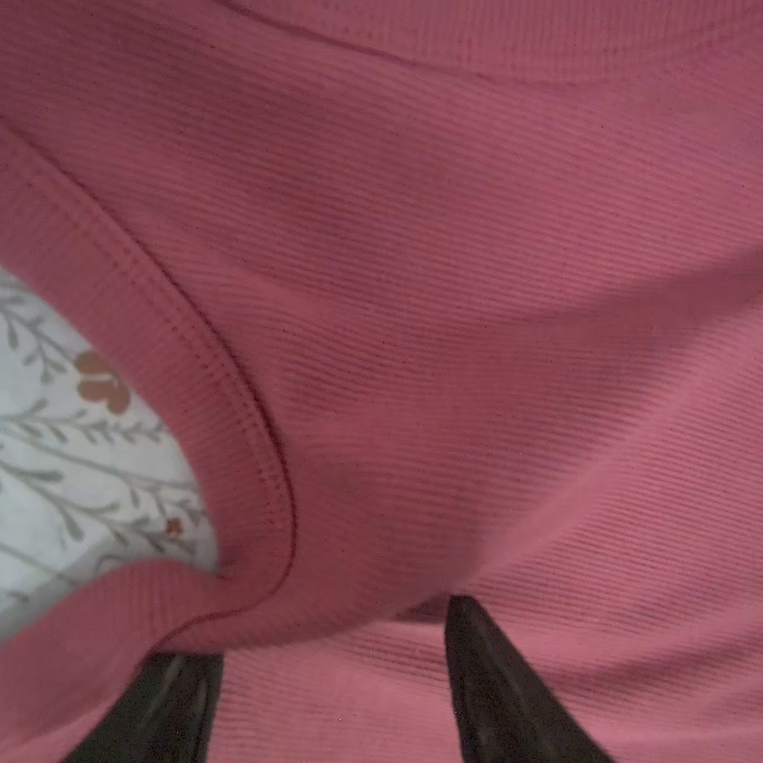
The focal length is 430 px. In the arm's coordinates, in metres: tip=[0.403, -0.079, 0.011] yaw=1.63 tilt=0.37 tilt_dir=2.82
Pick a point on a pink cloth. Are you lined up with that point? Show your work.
Pink cloth: at (529, 287)
Going straight down, the gripper lands at: (337, 624)
Offset right in the picture ~ 0.039 m
Offset up in the picture ~ 0.068 m
Picture right, in the arm's axes = (cos(yaw), sin(yaw)) = (cos(1.63), sin(1.63)) = (-0.059, 0.998)
Picture up, in the arm's axes = (-sin(yaw), cos(yaw)) = (-0.998, -0.059)
Move = offset right * picture right + offset up * picture up = 0.039 * (-0.059, 0.998) + 0.068 * (-0.998, -0.059) = (-0.070, 0.035) m
Goal = tip + move = (0.403, -0.079) + (-0.070, 0.035) = (0.333, -0.044) m
Length of the move = sqrt((-0.070)**2 + 0.035**2) = 0.078 m
Lined up (within 0.02 m)? 0.078 >= 0.02, so no
